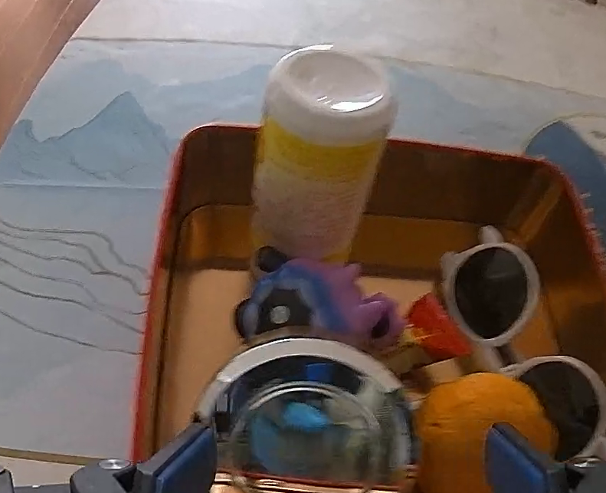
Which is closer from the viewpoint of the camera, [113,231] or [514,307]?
[514,307]

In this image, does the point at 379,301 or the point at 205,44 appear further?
the point at 205,44

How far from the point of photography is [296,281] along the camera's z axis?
0.208m

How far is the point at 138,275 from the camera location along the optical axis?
270 millimetres

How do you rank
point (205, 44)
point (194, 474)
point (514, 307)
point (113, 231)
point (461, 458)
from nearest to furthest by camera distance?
point (194, 474), point (461, 458), point (514, 307), point (113, 231), point (205, 44)

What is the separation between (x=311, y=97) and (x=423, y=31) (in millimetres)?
297

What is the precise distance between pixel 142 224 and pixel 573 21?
46.7 centimetres

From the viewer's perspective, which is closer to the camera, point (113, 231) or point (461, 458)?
point (461, 458)

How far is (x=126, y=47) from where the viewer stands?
37.9cm

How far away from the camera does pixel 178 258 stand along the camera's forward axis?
0.271m

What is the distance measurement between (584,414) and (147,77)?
12.68 inches

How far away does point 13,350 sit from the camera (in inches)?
9.36

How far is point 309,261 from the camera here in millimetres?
215

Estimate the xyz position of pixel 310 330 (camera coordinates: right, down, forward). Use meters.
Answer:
(0.003, 0.029, 0.201)

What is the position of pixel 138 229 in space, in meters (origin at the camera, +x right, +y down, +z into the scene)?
(-0.084, -0.009, 0.286)

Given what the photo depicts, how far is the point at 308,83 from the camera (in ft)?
0.614

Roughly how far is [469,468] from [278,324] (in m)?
0.085

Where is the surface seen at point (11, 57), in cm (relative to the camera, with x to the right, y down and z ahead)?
(-94.2, -61.8, 160.9)

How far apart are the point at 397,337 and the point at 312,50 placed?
115 mm

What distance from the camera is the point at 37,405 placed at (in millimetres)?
224

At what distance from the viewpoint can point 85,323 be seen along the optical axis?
25.1 centimetres

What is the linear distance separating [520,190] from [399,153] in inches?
2.67

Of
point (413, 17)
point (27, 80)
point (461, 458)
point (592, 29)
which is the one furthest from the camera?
point (27, 80)
